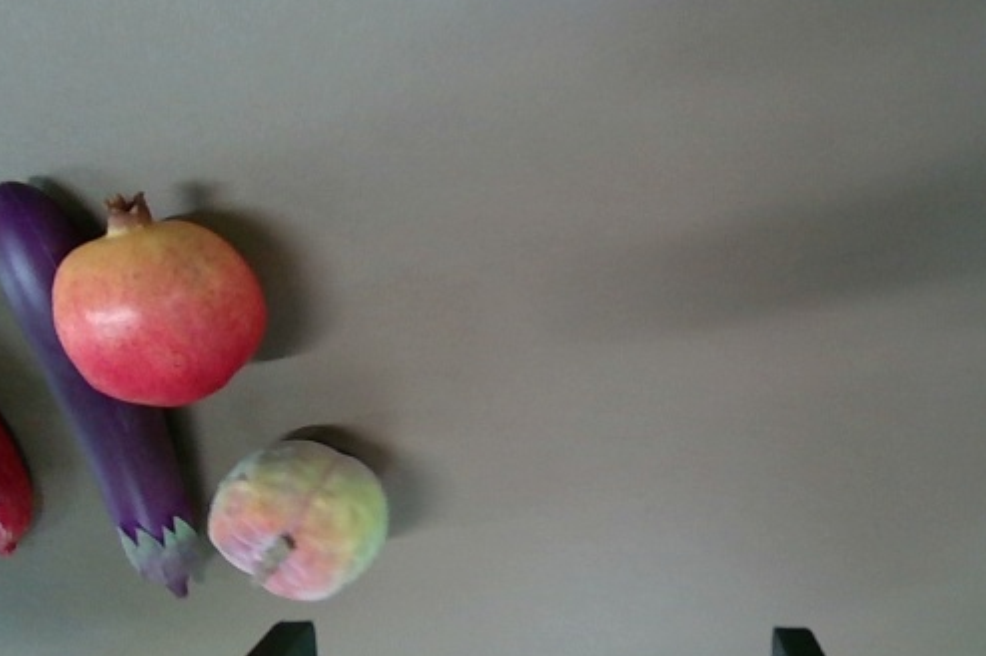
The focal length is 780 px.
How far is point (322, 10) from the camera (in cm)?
29.3
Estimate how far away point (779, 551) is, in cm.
41.8
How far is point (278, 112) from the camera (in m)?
0.314
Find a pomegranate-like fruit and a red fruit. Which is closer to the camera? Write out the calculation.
Pomegranate-like fruit: at (298, 519), depth ≈ 34.8 cm
Red fruit: at (160, 316), depth ≈ 29.3 cm
Compare the depths: 29.3 < 34.8
Closer to the camera: red fruit
